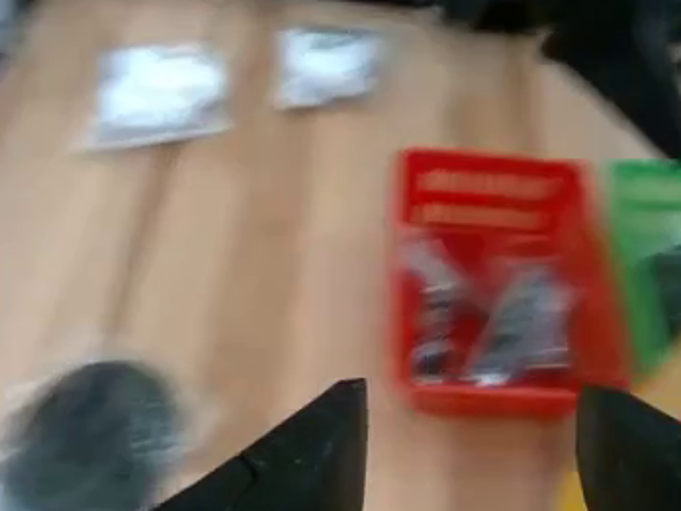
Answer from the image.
Q1. Which vertical line of a 3x3 composition grid lies farther from the packets at (171, 92): left or right?
A1. right

Q2. If you read the photo like a line of Hebrew text, does the packets at (171, 92) come after or before the middle?
A2. after

